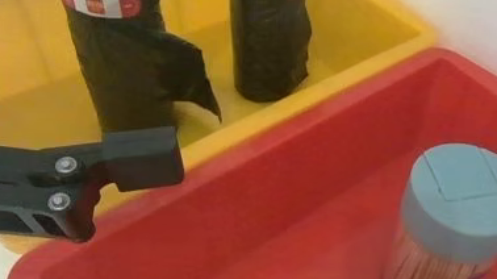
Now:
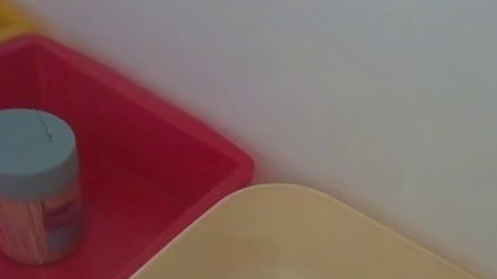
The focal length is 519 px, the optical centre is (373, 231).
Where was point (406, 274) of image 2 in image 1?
out of view
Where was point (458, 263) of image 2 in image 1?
out of view
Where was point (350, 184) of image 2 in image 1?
out of view
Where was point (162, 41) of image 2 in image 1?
out of view
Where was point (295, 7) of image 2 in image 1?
out of view
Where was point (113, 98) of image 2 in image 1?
out of view
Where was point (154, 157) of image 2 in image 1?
out of view
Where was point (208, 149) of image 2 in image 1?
out of view
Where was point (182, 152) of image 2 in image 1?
out of view
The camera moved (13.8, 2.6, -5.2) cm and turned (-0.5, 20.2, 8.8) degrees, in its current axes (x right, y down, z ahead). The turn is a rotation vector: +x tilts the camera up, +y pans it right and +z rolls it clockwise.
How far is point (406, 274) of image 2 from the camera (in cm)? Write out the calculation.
In image 1: out of view, so can't triangulate
Estimated depth ≈ 31.6 cm
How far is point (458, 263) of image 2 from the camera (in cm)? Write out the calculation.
In image 1: out of view, so can't triangulate
Estimated depth ≈ 32.3 cm
